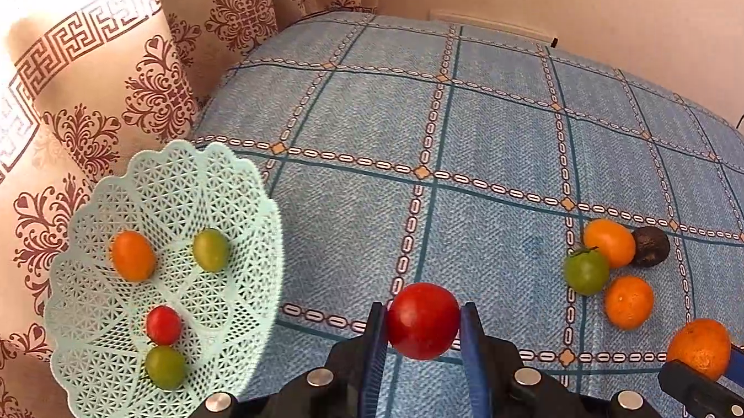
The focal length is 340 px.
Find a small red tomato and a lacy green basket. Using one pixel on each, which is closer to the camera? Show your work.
Small red tomato: pixel (423, 314), depth ≈ 12.1 cm
Lacy green basket: pixel (175, 192), depth ≈ 21.8 cm
Compare the depths: 12.1 < 21.8
Answer: small red tomato
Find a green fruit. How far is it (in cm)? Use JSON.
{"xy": [585, 269], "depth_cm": 21.6}
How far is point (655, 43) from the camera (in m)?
0.80
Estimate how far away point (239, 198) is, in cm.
21.4
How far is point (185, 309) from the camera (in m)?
0.20
